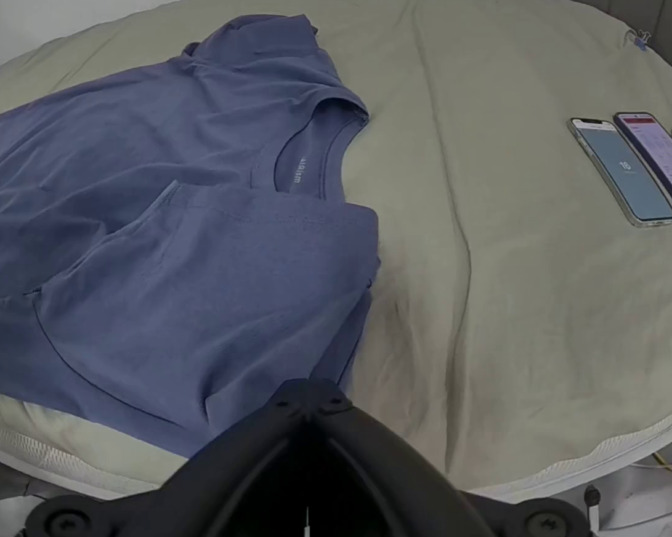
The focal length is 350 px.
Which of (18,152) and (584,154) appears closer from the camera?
(584,154)

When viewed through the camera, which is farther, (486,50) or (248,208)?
(486,50)

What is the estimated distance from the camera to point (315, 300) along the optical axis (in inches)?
7.27

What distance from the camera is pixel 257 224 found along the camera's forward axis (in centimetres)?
21.4

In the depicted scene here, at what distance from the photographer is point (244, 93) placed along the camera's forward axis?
1.088ft

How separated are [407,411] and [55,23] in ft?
5.187

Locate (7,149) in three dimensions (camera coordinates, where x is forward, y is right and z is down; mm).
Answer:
(338, -482, -164)

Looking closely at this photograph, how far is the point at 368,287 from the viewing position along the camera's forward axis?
203 mm

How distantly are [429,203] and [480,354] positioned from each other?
0.381ft

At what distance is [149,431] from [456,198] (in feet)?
0.836

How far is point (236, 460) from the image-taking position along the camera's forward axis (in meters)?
0.068

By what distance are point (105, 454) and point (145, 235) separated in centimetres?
14.5

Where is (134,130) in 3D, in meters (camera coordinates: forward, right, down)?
(0.313, -0.215, -0.145)

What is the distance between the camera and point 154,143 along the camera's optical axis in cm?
29.7

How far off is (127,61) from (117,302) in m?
0.515

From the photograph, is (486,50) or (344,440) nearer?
(344,440)

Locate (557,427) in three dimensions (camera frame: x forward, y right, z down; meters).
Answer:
(0.161, 0.125, 0.091)

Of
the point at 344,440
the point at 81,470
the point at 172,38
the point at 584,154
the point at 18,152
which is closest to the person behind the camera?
the point at 344,440

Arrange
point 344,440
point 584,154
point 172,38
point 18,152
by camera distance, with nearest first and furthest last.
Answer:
point 344,440 → point 584,154 → point 18,152 → point 172,38

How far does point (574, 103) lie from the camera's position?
32.3 cm

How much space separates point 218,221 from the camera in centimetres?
21.5

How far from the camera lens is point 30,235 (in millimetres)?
225

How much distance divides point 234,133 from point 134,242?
14.5 centimetres
